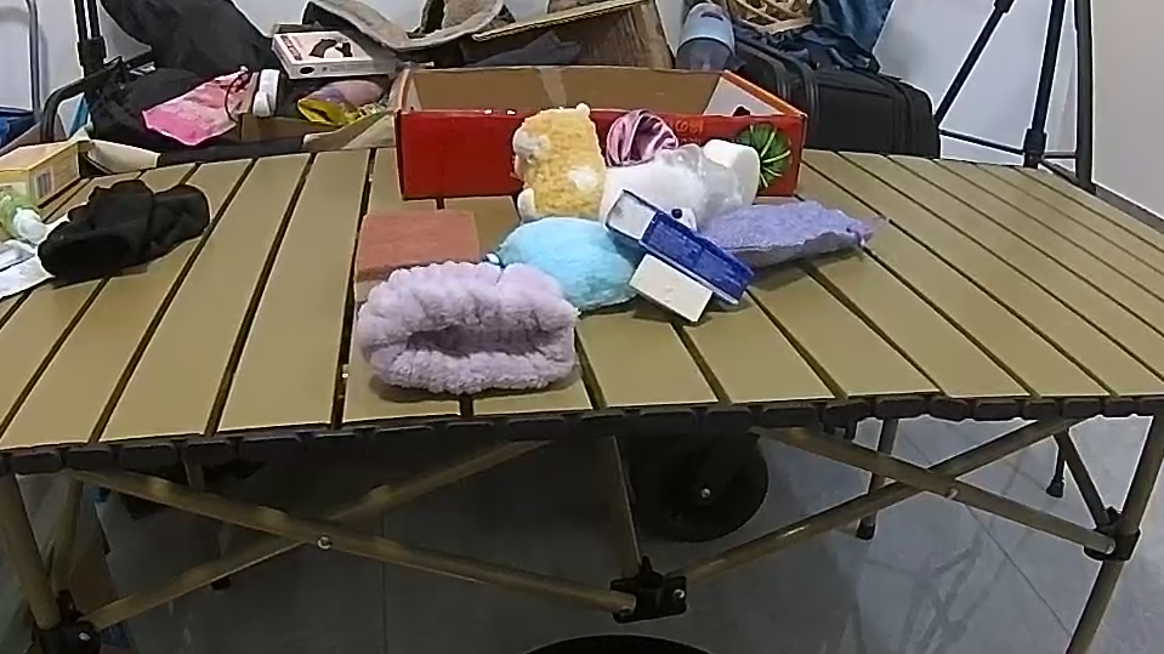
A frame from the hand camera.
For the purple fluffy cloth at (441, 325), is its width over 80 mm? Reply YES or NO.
NO

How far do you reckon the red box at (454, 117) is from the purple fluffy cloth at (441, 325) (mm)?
I get 328 mm.

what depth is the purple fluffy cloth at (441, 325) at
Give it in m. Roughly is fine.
Maybe 0.40 m.

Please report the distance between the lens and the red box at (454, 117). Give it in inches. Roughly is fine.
It's about 26 in away.

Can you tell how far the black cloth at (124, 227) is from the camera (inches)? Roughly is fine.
About 21 in.

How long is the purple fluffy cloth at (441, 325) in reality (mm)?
Looks like 101 mm.

